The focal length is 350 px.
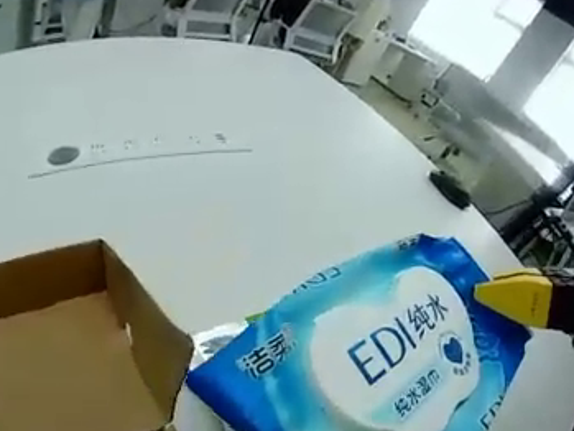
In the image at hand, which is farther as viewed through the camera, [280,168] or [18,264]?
[280,168]

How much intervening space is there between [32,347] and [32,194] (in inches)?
8.13

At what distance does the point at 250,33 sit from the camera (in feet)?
10.964

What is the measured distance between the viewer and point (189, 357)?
124mm

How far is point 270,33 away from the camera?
9.127 ft

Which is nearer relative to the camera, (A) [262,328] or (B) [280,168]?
(A) [262,328]

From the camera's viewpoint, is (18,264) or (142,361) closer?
(142,361)

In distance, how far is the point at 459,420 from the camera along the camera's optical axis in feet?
0.400

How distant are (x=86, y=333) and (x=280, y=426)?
0.147 metres

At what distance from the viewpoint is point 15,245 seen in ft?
0.812

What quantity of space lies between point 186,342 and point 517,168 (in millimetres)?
2044

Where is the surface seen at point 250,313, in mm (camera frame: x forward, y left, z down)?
(280, 31, 81)

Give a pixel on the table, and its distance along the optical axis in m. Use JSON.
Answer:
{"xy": [260, 170], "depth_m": 0.448}

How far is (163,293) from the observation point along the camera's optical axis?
266 mm

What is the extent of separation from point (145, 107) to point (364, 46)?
3.427 meters

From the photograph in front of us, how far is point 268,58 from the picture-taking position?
90.2cm

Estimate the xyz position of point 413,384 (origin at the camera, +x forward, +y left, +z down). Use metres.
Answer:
(0.124, -0.053, 0.068)

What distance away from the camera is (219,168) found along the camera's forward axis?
1.383ft
